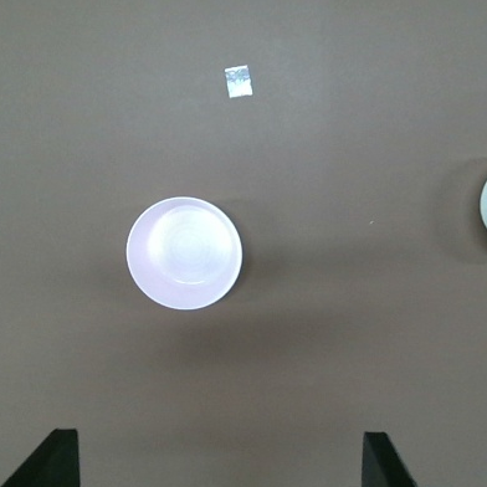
Input: Report the depth value at the white bowl near (184, 244). Report lengths in centimetres. A rough figure will do.
Output: 54
Input: What is the depth value of the small white scrap near (237, 76)? Report lengths in centimetres. A rough figure will do.
Output: 50
Input: Width of the white bowl near (184, 244) please. Report lengths in centimetres. A rough figure will do.
Output: 12
Input: Could you work out the distance between the small white scrap near (237, 76) and the white bowl near (184, 244)? Report lengths in centimetres. A rough figure will do.
Output: 19
